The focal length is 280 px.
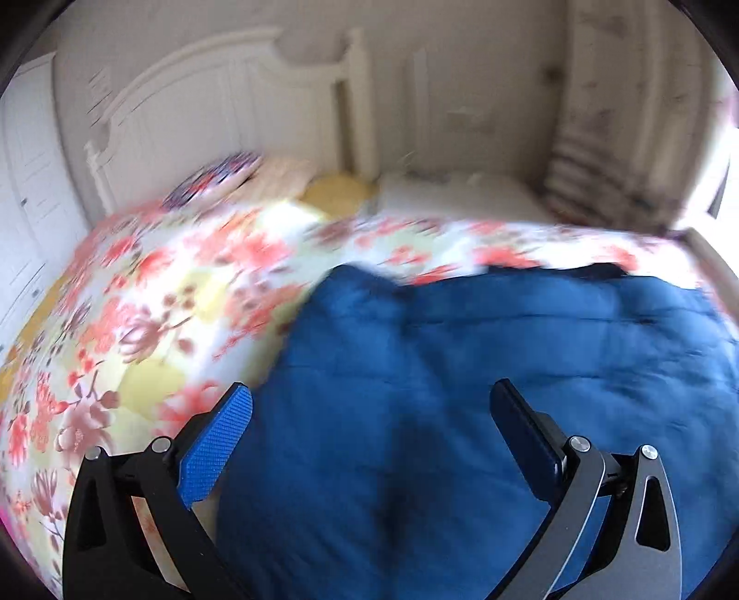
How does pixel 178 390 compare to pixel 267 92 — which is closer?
pixel 178 390

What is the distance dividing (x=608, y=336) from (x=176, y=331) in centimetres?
36.5

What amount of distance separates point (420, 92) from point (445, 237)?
76.0cm

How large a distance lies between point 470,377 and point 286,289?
8.00 inches

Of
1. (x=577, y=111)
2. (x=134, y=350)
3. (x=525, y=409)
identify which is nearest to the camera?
(x=525, y=409)

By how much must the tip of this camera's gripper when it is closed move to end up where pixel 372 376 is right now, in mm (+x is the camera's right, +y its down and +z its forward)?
(1, 8, 41)

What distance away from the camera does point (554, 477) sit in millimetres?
61

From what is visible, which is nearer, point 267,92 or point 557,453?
point 557,453

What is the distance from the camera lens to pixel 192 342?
0.220 metres

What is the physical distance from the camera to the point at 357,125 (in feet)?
2.714

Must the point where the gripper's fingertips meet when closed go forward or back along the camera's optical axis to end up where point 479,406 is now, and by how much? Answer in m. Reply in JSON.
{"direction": "forward", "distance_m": 0.023}

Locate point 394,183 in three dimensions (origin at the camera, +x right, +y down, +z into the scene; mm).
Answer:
(76, -398, 872)

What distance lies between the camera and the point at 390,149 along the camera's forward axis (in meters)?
0.906

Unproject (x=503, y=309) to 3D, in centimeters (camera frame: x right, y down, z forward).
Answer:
(9.0, 0.2, 18.2)

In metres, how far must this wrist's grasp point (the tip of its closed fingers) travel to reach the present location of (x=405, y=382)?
0.044

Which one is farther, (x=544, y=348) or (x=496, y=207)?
(x=496, y=207)

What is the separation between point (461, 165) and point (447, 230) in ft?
2.446

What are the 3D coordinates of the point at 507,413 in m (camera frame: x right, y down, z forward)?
(0.053, 0.042, 0.097)

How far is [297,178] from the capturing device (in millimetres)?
827

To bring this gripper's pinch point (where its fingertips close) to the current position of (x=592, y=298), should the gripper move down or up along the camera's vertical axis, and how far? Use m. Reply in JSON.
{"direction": "up", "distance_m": 0.041}

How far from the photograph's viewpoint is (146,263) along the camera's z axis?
0.841ft

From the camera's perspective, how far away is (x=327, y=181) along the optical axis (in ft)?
2.961

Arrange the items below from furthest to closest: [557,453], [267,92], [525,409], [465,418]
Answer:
[267,92]
[465,418]
[525,409]
[557,453]

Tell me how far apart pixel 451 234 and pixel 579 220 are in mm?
641

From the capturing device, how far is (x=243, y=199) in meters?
0.690

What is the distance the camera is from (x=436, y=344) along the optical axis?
0.169m

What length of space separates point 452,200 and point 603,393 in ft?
2.357
